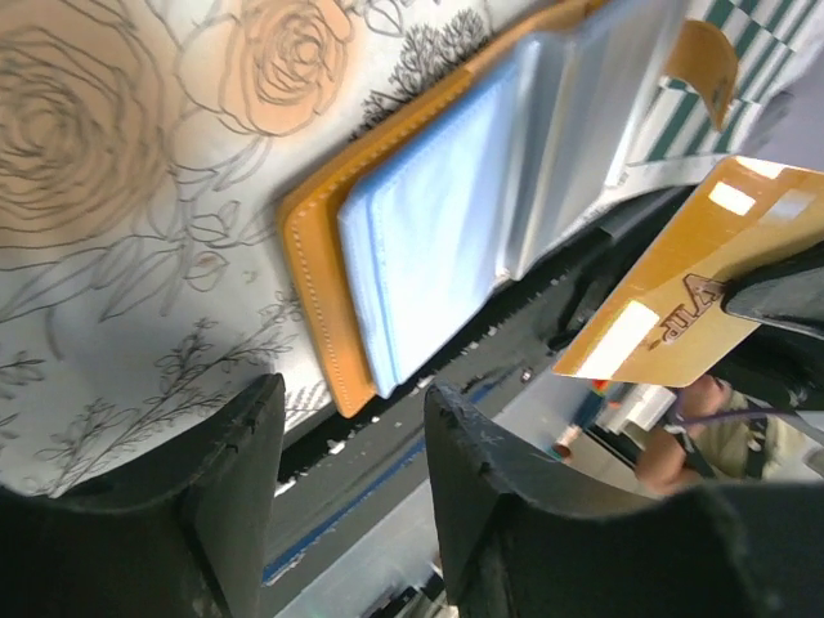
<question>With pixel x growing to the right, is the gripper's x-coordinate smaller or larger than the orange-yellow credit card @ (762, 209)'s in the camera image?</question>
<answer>smaller</answer>
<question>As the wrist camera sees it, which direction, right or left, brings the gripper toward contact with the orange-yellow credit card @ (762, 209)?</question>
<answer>right</answer>
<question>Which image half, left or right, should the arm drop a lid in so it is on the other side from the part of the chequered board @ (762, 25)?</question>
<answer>left</answer>
